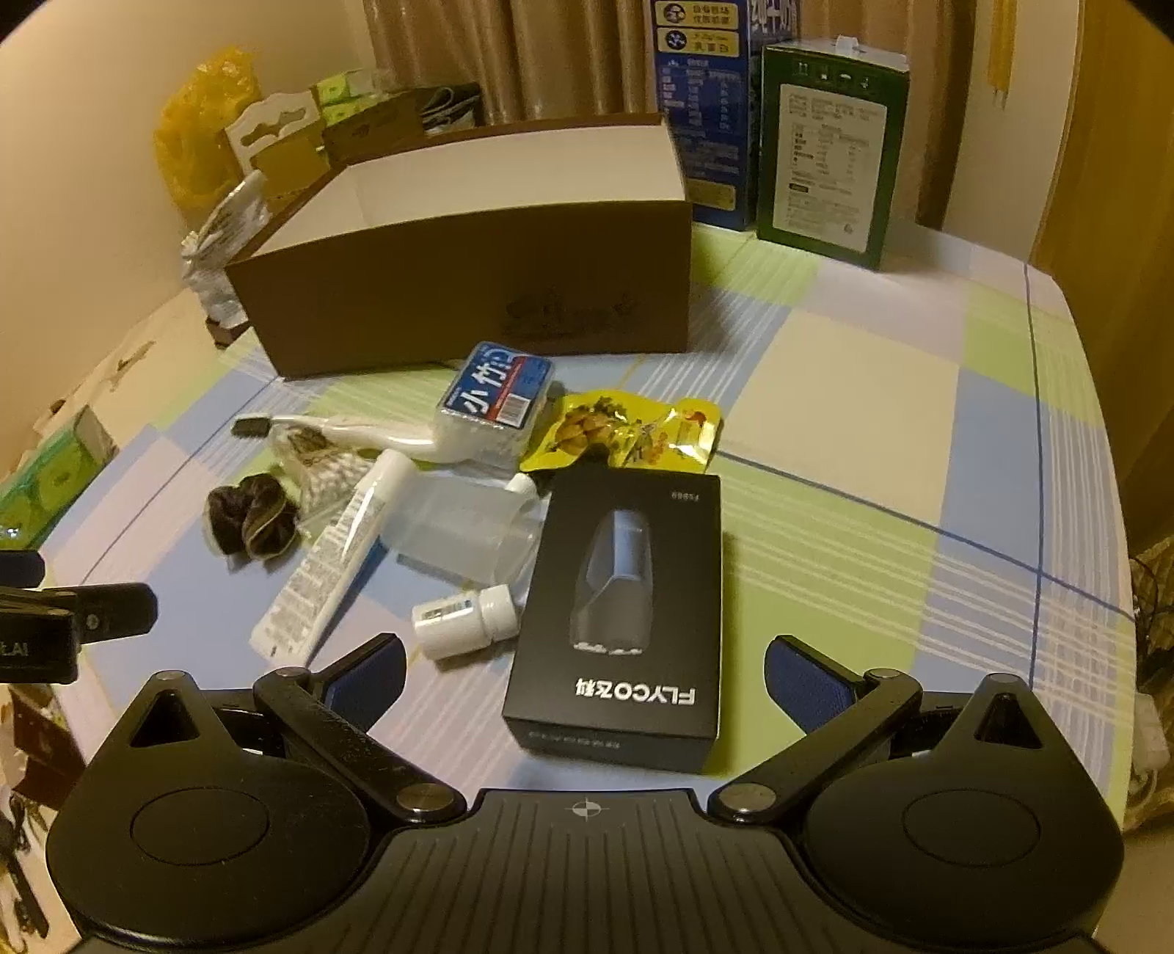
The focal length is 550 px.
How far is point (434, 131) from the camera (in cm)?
119.7
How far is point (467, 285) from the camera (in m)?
0.33
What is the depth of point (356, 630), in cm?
25.8
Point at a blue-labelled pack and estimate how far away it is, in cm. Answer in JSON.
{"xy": [496, 401], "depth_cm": 30.1}
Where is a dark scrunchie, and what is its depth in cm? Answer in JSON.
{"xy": [254, 518], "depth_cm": 26.9}
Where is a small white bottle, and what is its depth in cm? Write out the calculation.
Position in the image: (463, 613)
Edges: (459, 594), (475, 652)
Size in pixels = √((475 − 459)² + (652 − 594)²) = 60 px
Physical size ≈ 2.7 cm
Distance from the camera = focal length × physical size / size in pixels = 550 × 2.7 / 60 = 24.8 cm
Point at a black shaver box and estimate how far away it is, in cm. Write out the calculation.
Position in the image: (624, 617)
Edges: (527, 604), (720, 626)
Size in pixels = √((720 − 527)² + (626 − 604)²) = 194 px
Physical size ≈ 7.6 cm
Distance from the camera = focal length × physical size / size in pixels = 550 × 7.6 / 194 = 21.5 cm
